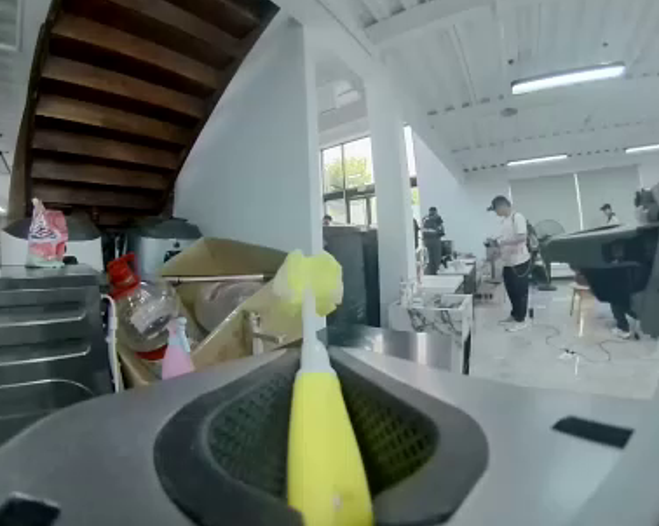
Q: For this photo, is point (408, 60) or point (300, 25) closer to the camera? Answer in JSON.
A: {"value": "point (300, 25)"}
Q: How far from point (368, 20) is point (300, 25)? Report lengths in feet. Answer in JSON.
A: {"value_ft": 2.1}
Q: From where the camera is, is point (508, 182) the more distant one compared to point (230, 328)? Answer in JSON.
A: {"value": true}
Q: I want to know how far point (368, 20) is from the camera. Report lengths in feet. Answer in JSON.
A: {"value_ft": 5.0}
Q: Need depth of point (143, 75) from the camera. Report lengths in feet. Answer in JSON.
A: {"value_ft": 3.9}
Q: In this picture, how far from the camera is point (136, 108)? Report lengths in feet. Answer in JSON.
A: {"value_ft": 4.5}
Q: I'd like to know the distance between point (136, 108) and point (143, 75). Report lengths in feet. Answer in JSON.
A: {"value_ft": 0.9}
